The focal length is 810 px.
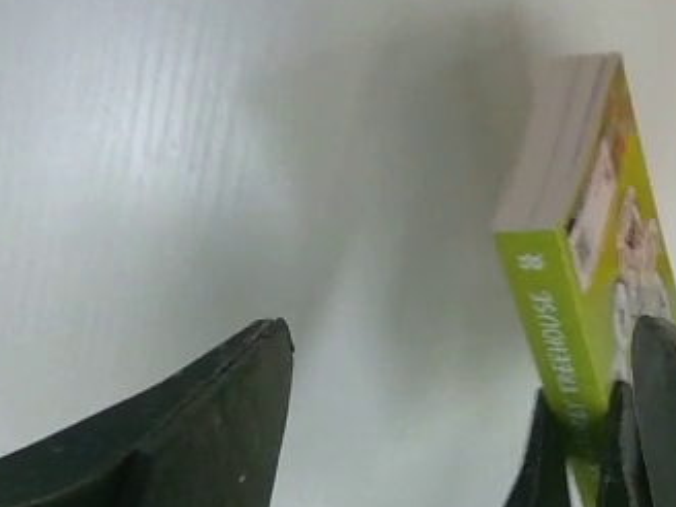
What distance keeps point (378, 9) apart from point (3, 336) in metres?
0.18

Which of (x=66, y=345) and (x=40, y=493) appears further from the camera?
(x=66, y=345)

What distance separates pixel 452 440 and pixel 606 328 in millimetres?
180

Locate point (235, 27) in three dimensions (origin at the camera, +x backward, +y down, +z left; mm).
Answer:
(-295, -81, 36)

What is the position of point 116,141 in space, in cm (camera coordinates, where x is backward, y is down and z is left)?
(-28.8, -3.9, 7.5)

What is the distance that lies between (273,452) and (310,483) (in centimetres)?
26.1

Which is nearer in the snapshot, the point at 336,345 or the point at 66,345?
the point at 66,345

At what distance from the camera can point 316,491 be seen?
394mm

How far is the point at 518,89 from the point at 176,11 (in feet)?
0.55

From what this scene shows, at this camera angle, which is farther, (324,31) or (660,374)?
(324,31)

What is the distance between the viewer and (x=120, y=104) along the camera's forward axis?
0.933ft

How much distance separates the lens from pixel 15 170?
0.903 ft

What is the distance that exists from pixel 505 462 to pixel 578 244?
254 mm

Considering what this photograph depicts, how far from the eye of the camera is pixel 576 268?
245 millimetres

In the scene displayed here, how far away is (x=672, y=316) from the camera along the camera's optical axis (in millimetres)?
366

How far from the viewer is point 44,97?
272mm

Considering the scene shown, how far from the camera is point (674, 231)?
479mm

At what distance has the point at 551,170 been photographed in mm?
259

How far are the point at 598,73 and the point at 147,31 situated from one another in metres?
0.16

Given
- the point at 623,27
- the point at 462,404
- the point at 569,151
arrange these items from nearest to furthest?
1. the point at 569,151
2. the point at 623,27
3. the point at 462,404

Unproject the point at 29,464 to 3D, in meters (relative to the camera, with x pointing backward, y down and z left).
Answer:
(-0.088, 0.022, 0.031)

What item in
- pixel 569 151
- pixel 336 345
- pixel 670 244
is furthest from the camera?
pixel 670 244

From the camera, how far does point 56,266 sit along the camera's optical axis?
29.3 centimetres
